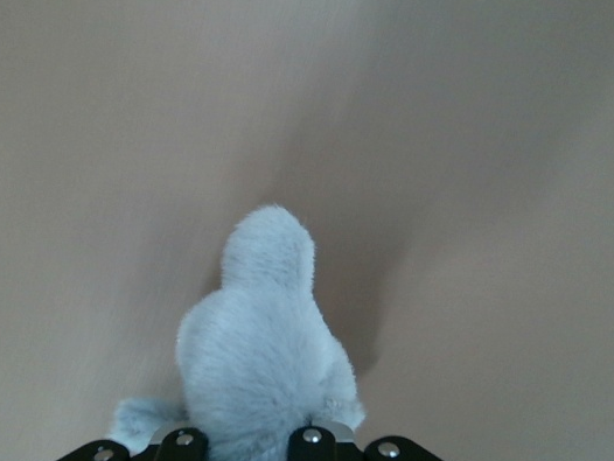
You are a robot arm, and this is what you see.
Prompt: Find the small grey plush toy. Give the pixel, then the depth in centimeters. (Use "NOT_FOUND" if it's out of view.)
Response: 258,350, 13.2 centimeters

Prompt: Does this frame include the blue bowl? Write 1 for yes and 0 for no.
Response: 0

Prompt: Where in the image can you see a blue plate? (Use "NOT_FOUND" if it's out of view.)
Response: NOT_FOUND

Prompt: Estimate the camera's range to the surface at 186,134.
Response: 19.0 centimeters

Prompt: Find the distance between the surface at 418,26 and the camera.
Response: 18.2 centimeters

